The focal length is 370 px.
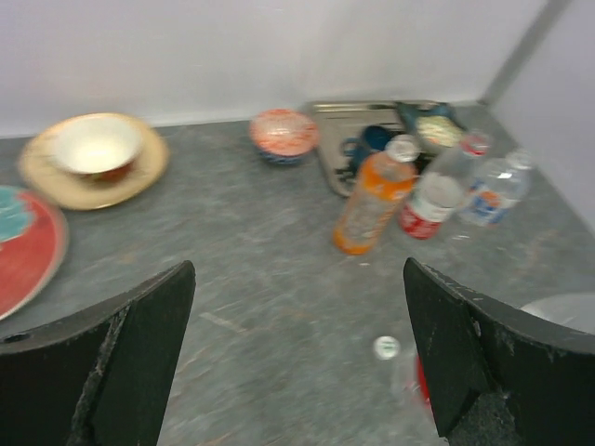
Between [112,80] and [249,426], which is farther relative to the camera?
[112,80]

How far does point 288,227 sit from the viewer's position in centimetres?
58.8

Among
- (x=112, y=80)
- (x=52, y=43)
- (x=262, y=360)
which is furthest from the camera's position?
(x=112, y=80)

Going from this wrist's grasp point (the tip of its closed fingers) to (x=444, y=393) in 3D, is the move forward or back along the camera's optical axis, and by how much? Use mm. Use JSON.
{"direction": "back", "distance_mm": 41}

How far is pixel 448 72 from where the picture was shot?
829 millimetres

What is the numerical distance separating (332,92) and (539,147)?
1.635 feet

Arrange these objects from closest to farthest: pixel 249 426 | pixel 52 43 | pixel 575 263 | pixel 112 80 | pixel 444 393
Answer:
pixel 444 393, pixel 249 426, pixel 52 43, pixel 112 80, pixel 575 263

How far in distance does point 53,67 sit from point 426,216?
60.3 centimetres

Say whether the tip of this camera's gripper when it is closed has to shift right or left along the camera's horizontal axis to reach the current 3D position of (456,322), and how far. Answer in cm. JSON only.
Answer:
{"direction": "right", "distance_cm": 4.4}

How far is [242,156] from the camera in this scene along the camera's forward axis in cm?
65.8

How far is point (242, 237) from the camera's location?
561 mm

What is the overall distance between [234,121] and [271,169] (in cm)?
13.9

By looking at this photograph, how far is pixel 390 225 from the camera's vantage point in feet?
2.064

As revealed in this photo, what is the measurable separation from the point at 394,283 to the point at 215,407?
0.307 meters

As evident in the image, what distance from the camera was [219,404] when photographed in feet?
1.398

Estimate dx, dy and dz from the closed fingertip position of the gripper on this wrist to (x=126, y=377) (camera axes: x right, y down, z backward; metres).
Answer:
(-0.043, 0.020, 0.058)

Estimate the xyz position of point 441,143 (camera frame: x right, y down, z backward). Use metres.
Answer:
(0.273, -0.160, -0.718)

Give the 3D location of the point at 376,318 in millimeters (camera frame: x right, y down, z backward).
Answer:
(107, 136, -525)

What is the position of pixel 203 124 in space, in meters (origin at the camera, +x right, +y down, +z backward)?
(-0.189, -0.190, -0.687)

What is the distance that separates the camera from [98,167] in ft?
1.702

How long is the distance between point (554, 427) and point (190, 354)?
0.446m

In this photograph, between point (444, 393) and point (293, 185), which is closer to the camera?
point (444, 393)

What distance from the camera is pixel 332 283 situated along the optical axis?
0.544 m

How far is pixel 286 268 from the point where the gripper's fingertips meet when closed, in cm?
39.9

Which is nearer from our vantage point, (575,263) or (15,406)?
(15,406)

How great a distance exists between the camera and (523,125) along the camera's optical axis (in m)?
0.861

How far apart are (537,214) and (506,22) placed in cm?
41.3
